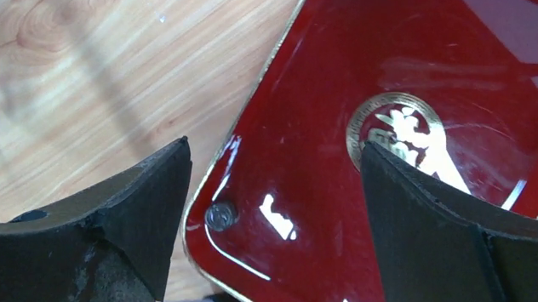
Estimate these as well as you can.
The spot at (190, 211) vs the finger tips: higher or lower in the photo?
Lower.

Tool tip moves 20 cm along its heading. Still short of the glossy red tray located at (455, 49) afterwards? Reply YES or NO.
NO.

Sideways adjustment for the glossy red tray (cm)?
10.5 cm right.

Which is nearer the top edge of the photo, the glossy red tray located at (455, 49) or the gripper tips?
The glossy red tray located at (455, 49).

